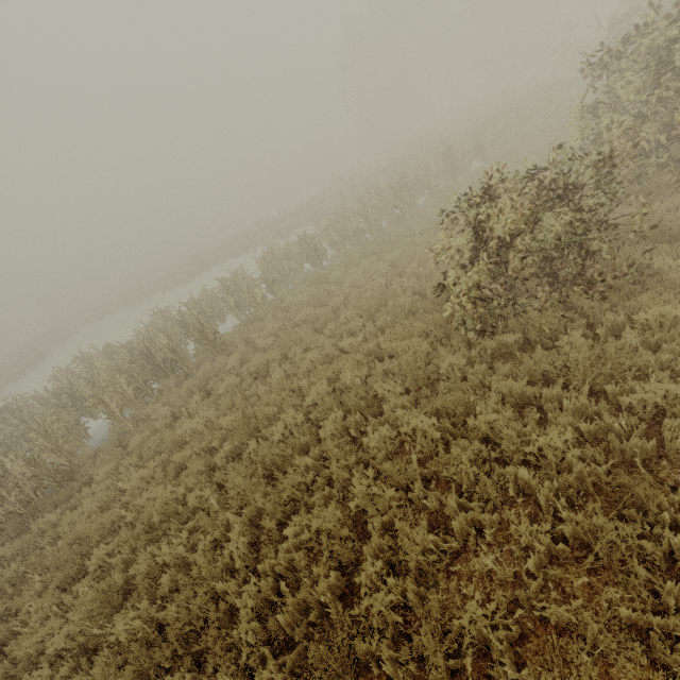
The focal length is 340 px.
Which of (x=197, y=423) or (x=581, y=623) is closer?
(x=581, y=623)

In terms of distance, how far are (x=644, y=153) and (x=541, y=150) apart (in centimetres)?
675

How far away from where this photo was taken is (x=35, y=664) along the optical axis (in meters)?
4.98

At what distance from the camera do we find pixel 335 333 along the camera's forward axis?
895 centimetres

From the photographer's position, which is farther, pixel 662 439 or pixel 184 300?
pixel 184 300

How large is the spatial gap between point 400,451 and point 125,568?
5048 millimetres

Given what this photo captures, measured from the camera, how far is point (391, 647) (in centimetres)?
326

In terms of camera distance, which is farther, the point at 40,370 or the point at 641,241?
the point at 40,370

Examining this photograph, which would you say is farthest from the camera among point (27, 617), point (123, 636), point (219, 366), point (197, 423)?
point (219, 366)

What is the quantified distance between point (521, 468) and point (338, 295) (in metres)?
8.04

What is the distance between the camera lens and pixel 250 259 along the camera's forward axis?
29.6 metres

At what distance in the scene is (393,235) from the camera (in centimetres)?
1318

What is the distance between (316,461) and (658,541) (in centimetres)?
408

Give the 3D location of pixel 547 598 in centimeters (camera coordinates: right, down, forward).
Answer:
(193, 240, 316)

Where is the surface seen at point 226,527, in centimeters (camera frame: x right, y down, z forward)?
(-181, 299, 543)

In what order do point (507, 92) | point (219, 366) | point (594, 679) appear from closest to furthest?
1. point (594, 679)
2. point (219, 366)
3. point (507, 92)

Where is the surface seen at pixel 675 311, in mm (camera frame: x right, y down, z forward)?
(4379, -368, 4441)

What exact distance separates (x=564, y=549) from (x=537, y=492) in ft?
2.11

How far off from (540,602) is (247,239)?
31649 millimetres

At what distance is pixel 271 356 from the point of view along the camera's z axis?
902cm

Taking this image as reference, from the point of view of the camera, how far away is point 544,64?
34.4 meters

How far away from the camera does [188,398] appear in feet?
31.7

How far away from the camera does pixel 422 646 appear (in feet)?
10.8
